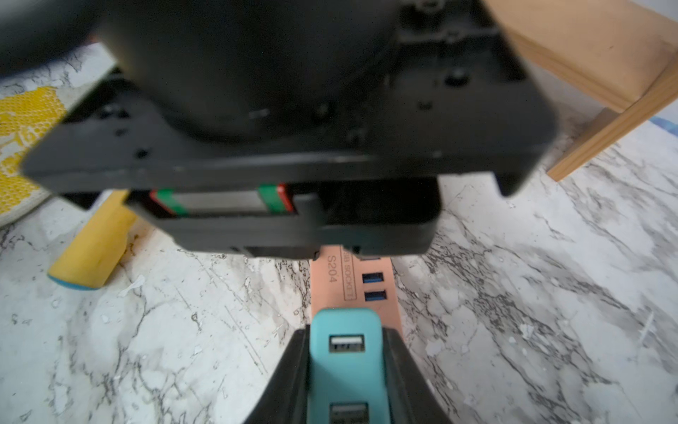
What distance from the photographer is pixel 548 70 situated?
185 mm

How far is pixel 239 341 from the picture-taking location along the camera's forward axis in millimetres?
145

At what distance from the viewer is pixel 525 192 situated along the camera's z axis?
21.2 centimetres

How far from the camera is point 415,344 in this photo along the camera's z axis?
151mm

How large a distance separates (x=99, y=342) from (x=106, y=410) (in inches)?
1.36

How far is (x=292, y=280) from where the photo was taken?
164 millimetres

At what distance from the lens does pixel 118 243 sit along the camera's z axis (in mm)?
150

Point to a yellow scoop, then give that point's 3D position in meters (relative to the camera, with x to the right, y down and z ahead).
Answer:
(92, 249), at (-0.147, 0.022, 0.140)

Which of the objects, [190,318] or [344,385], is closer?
[344,385]

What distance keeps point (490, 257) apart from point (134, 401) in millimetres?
242

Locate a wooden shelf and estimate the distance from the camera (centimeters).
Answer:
(605,73), 16.7 centimeters

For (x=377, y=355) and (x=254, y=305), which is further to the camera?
(x=254, y=305)

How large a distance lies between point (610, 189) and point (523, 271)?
0.448 feet

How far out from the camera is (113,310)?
0.487 ft

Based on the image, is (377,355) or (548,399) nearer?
(377,355)

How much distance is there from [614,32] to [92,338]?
427 millimetres

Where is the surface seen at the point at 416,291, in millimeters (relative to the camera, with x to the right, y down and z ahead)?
(54, 53, 166)

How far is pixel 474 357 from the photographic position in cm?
15.0

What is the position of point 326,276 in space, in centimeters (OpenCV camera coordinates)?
(-0.8, 3.5, 13.7)
